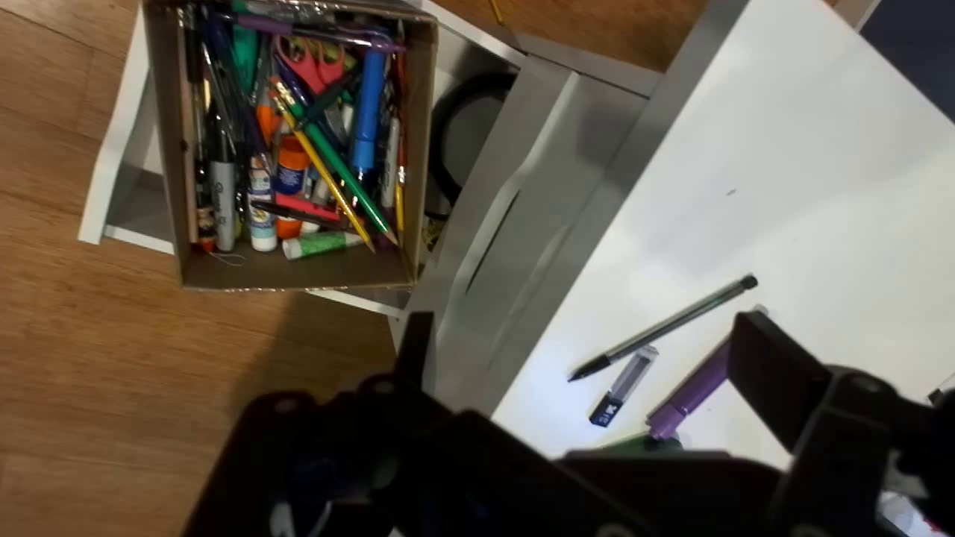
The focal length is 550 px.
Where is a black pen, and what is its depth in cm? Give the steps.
Location: (737, 288)
Opposite edges: (568, 379), (755, 278)
Size in pixels = sqrt((755 - 568)^2 + (379 - 278)^2) = 213 px
Real size ≈ 14.3 cm
Depth = focal length * real size / size in pixels = 550 * 14.3 / 213 = 36.9 cm
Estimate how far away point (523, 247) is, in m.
0.429
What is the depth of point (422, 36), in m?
0.432
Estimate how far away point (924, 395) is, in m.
0.511
